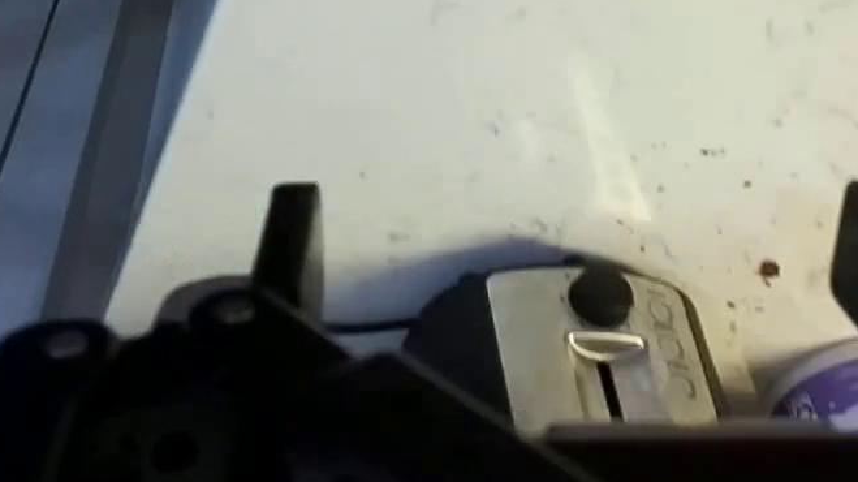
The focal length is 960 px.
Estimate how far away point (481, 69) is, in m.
0.397
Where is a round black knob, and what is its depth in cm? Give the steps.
Location: (600, 291)
Edges: (569, 286), (631, 307)
Span in pixels = √((631 - 569)² + (307 - 286)²) = 65 px
Real span ≈ 2.9 cm
Distance = focal length · real span / span in pixels = 960 · 2.9 / 65 = 42.8 cm
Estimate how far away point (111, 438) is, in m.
0.108
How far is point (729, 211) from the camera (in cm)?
46.9
